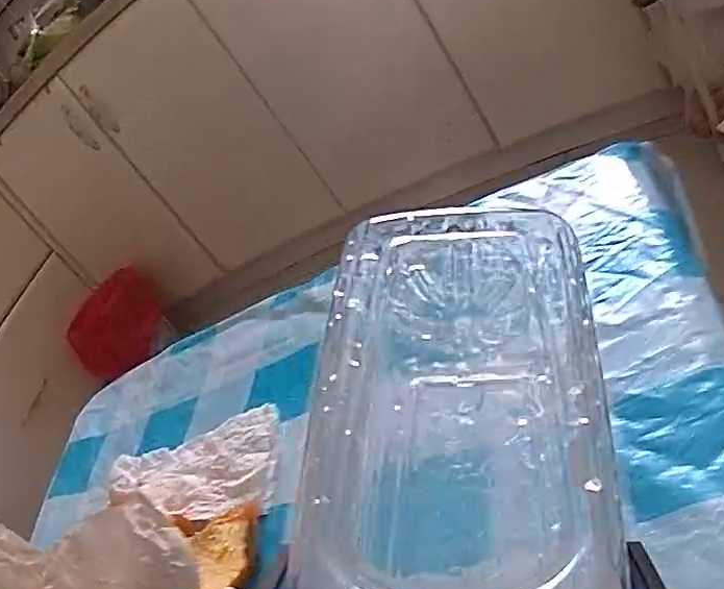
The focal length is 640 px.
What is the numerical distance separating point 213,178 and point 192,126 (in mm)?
135

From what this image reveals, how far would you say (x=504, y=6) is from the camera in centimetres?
105.7

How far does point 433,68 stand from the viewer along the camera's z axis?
116.4 centimetres

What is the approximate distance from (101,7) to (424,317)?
4.366ft

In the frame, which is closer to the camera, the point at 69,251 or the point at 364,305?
the point at 364,305

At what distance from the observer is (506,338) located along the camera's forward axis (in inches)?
4.65

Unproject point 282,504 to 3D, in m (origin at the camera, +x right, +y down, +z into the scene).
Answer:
(-0.041, 0.102, 0.306)

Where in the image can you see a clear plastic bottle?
[463, 496]

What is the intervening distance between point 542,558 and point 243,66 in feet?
4.17

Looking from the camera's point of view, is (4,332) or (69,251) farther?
(69,251)

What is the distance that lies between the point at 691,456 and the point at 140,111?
1.35 m

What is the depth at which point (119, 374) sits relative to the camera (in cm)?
149.8

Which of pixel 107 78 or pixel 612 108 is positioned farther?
pixel 107 78

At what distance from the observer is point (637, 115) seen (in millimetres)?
1134

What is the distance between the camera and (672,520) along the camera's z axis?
7.18 inches

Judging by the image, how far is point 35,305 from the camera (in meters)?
1.48

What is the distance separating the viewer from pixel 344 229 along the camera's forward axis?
145.3 cm

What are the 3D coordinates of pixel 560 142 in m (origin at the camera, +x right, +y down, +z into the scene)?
(0.385, -0.313, 1.216)
